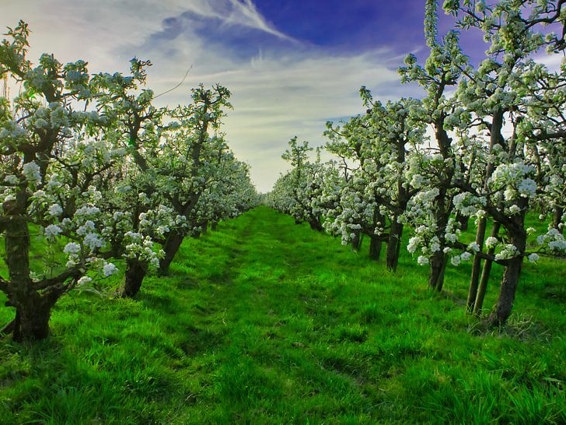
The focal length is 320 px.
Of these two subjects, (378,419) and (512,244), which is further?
(512,244)

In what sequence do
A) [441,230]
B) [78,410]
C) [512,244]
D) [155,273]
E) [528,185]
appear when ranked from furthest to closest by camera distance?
[155,273] → [441,230] → [512,244] → [528,185] → [78,410]

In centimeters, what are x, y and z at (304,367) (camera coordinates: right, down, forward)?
(48, 346, 727)

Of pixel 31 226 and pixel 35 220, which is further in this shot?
pixel 31 226

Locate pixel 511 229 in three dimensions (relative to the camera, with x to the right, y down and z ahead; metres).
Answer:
(5.82, 0.43, 8.34)

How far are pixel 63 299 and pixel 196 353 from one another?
5003 millimetres

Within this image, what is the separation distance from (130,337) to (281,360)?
3739mm

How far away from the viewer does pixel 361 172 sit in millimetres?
17298

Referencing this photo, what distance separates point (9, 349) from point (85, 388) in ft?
8.62

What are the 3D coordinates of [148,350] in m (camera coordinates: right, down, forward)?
(-3.10, 3.17, 7.41)

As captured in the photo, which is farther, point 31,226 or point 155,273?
point 31,226

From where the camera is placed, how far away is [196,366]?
7279 mm

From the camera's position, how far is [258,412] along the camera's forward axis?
224 inches

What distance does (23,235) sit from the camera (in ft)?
20.4

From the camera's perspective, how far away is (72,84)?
673cm

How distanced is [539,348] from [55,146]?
11736mm

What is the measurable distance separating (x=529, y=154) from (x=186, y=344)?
12703 millimetres

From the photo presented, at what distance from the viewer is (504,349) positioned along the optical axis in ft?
23.5

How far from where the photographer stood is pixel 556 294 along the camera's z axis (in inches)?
467

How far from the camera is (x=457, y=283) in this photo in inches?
533

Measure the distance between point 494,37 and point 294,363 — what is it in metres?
9.63

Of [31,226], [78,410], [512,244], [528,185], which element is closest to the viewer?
[78,410]

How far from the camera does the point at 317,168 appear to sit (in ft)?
105
